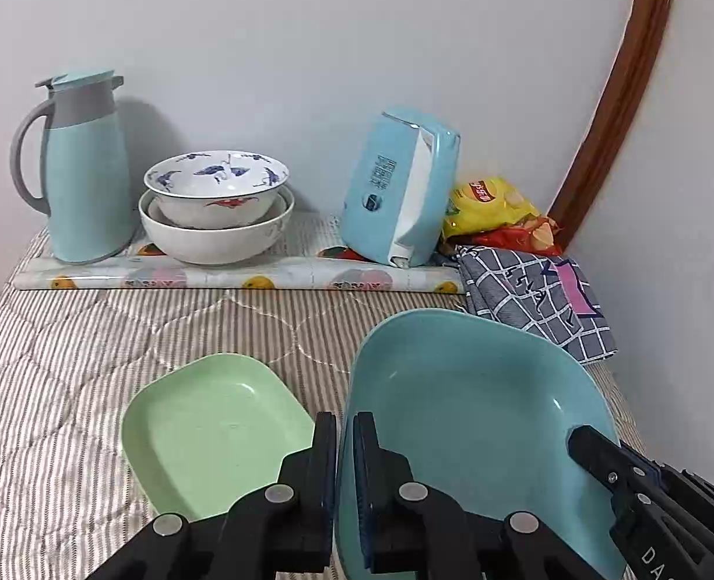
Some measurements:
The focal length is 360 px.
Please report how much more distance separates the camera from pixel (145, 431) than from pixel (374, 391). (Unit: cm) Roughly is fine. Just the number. 9
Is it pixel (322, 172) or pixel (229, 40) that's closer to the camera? pixel (229, 40)
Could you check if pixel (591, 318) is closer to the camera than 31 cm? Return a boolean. false
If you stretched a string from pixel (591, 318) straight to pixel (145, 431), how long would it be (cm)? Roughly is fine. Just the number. 61
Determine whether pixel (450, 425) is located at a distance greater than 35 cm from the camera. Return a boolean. false
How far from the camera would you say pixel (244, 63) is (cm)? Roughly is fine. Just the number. 40
